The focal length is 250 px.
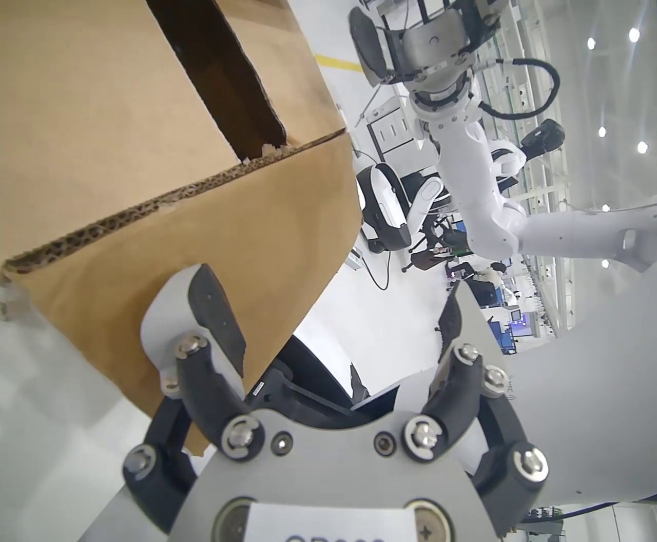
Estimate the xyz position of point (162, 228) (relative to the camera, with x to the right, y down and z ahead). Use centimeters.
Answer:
(-7.1, -1.8, 9.9)

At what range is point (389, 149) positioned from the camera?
289.6 centimetres

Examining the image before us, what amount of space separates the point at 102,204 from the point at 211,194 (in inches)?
1.64

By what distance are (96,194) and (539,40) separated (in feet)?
23.746

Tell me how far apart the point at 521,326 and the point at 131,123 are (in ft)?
22.313

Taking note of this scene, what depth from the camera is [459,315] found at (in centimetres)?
10.0

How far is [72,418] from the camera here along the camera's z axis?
173 mm

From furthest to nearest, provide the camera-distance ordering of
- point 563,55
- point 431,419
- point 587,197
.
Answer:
point 587,197 > point 563,55 > point 431,419

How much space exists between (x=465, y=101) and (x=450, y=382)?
35.2cm

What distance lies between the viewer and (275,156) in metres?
0.171

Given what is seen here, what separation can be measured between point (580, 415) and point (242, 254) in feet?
1.397

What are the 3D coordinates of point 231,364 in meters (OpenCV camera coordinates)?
(-0.039, 0.035, 0.091)

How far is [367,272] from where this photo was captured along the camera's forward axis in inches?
78.44

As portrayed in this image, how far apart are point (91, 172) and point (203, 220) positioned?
0.042 meters

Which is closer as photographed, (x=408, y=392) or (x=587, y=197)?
(x=408, y=392)

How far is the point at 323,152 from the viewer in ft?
0.738

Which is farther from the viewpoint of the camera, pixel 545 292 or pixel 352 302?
pixel 545 292

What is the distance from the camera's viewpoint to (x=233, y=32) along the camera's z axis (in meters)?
0.158

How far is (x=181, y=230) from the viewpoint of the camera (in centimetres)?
10.4

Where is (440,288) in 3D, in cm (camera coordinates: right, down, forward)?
(170.2, 28.1, 393.4)

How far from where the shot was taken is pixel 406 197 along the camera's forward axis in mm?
2088

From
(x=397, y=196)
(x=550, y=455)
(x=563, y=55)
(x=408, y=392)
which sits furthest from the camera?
(x=563, y=55)

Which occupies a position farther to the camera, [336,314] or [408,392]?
[336,314]
